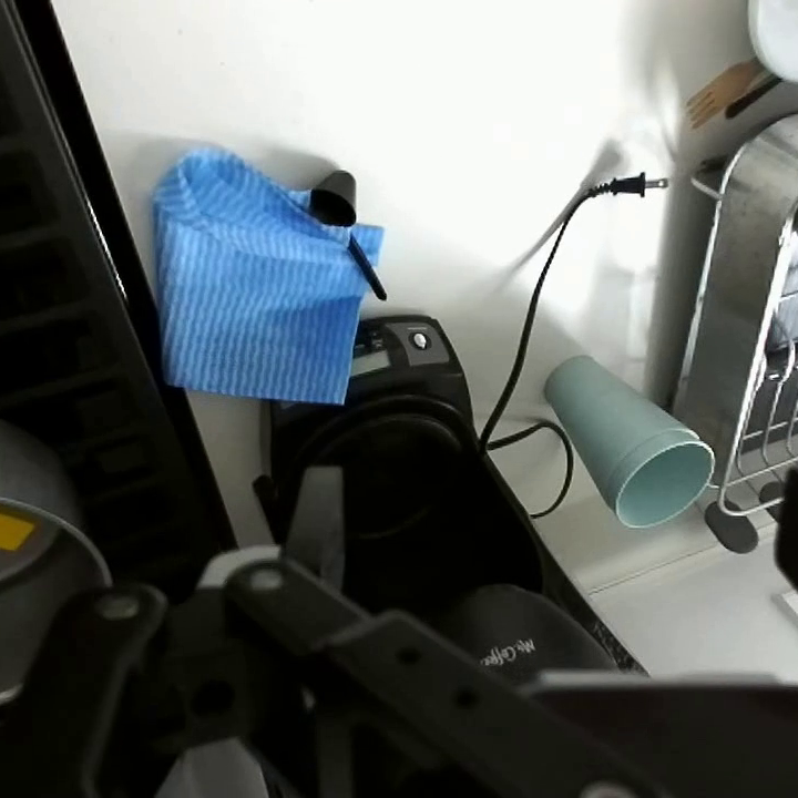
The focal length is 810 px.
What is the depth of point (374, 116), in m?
0.520
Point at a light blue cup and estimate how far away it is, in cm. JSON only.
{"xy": [648, 461], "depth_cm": 61.0}
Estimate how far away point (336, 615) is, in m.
0.104
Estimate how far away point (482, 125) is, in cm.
55.3
